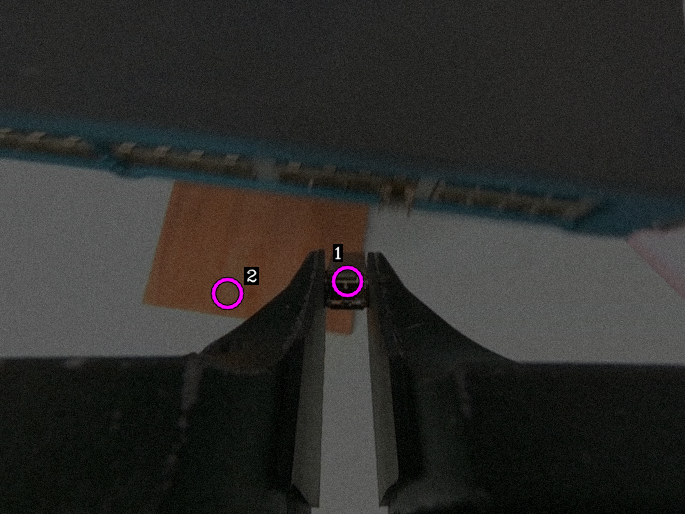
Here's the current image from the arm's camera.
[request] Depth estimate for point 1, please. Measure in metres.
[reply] I'd estimate 0.132 m.
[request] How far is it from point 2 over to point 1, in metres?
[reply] Around 0.326 m.
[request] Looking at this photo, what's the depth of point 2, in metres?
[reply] It's about 0.432 m away.
